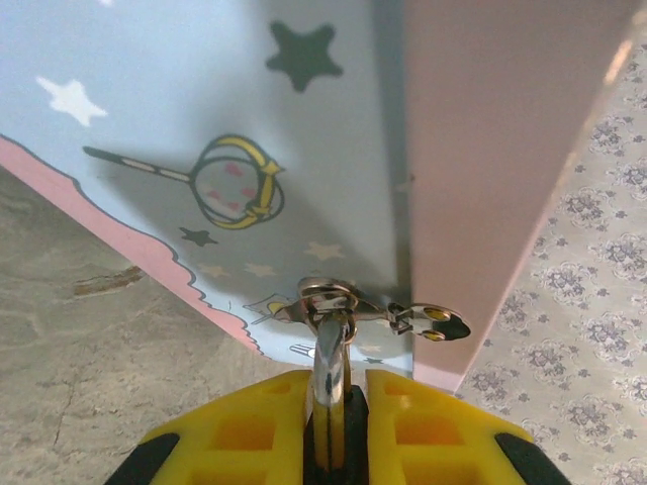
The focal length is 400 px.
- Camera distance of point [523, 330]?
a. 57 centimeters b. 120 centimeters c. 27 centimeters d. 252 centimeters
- a
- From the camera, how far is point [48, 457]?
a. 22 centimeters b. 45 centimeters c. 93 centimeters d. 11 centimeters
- d
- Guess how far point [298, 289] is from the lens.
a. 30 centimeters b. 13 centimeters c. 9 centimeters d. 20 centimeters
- c
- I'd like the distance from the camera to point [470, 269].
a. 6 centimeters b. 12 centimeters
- a
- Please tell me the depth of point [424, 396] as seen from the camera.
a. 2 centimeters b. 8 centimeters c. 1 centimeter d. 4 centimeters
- b
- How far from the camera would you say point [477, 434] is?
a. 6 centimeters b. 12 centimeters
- a
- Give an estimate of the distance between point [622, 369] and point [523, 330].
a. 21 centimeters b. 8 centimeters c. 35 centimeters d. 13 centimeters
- d
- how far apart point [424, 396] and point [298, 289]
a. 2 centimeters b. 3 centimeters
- b
